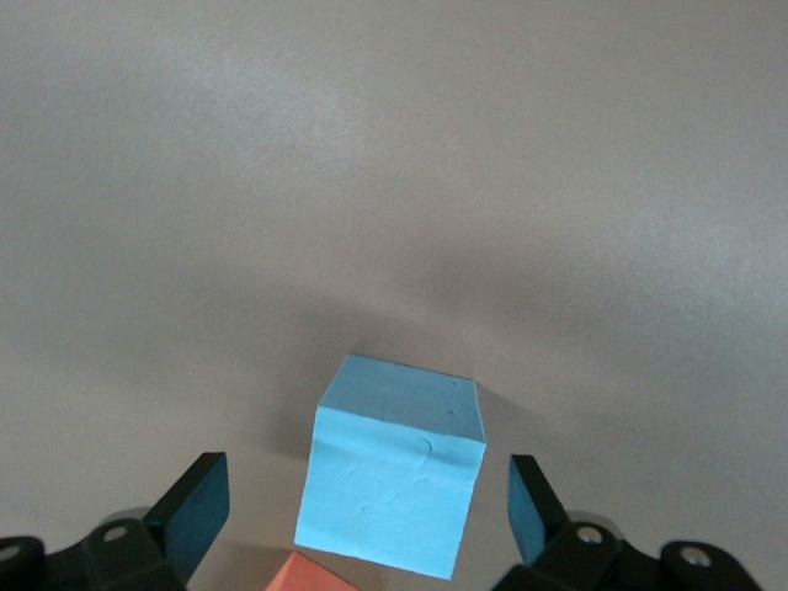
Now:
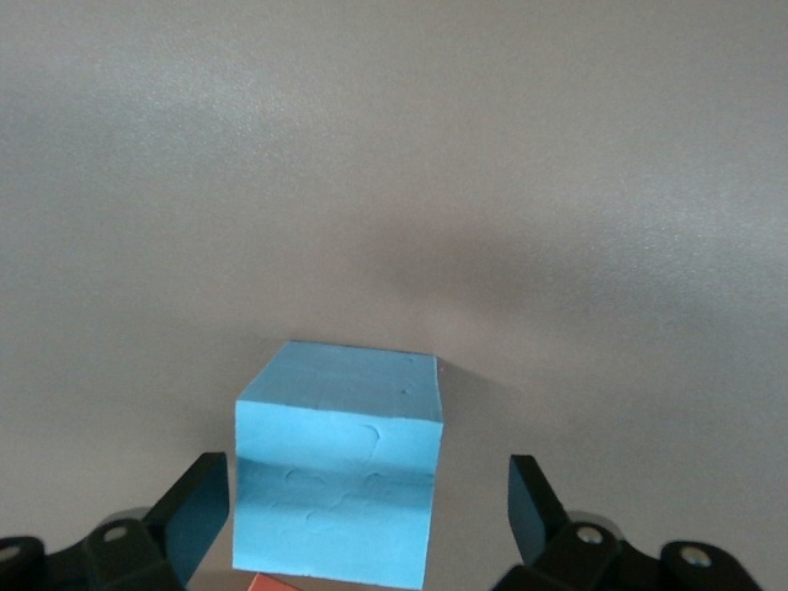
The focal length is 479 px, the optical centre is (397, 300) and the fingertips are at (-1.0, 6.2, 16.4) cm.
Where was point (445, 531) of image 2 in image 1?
[476, 533]
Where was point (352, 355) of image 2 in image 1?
[405, 373]
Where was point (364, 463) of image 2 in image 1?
[417, 469]
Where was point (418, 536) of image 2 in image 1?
[452, 534]
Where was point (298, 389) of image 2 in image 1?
[365, 401]
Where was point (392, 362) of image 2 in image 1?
[439, 384]
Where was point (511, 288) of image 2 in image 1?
[540, 313]
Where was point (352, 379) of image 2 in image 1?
[407, 396]
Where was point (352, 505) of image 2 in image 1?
[401, 503]
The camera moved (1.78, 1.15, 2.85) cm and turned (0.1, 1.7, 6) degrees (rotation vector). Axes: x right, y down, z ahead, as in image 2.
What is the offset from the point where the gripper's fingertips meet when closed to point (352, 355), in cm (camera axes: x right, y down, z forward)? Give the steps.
Match in image 1: (405, 373)
Lens distortion: small
With the camera's turn undone = (405, 373) rotated by (-0.1, -1.7, -6) degrees = (398, 373)
Shift in x = 398 - 352 = 46 px
Pixels from centre = 398 - 397 = 1 px
Depth = (focal length * move right - pixels from centre * move ahead) / shift = (479 * 1.78 - 1 * 2.85) / 46 = (852.62 - 2.85) / 46 = 849.77 / 46 = 18.5 cm
Right of the camera = (x - centre x) * depth / focal length = (352 - 397) * 18.5 / 479 = -1.7 cm
Down from the camera = (y - centre y) * depth / focal length = (355 - 300) * 18.5 / 479 = 2.1 cm
From the fingertips = (right, down, depth) - fingertips = (-1.7, 2.1, 18.5) - (-1.0, 6.2, 16.4) = (-0.7, -4.1, 2.1) cm
Between the fingers? no
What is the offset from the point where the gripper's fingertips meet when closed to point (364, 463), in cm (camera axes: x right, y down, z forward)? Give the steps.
Match in image 1: (417, 469)
Lens distortion: small
With the camera's turn undone = (417, 469) rotated by (-0.1, -1.7, -6) degrees = (420, 467)
Shift in x = 420 - 364 = 56 px
Pixels from centre = 420 - 397 = 23 px
Depth = (focal length * move right - pixels from centre * move ahead) / shift = (479 * 1.78 - 23 * 2.85) / 56 = (852.62 - 65.55) / 56 = 787.07 / 56 = 14.1 cm
Right of the camera = (x - centre x) * depth / focal length = (364 - 397) * 14.1 / 479 = -1.0 cm
Down from the camera = (y - centre y) * depth / focal length = (463 - 300) * 14.1 / 479 = 4.8 cm
From the fingertips = (right, down, depth) - fingertips = (-1.0, 4.8, 14.1) - (-1.0, 6.2, 16.4) = (0.0, -1.4, -2.3) cm
Between the fingers? maybe
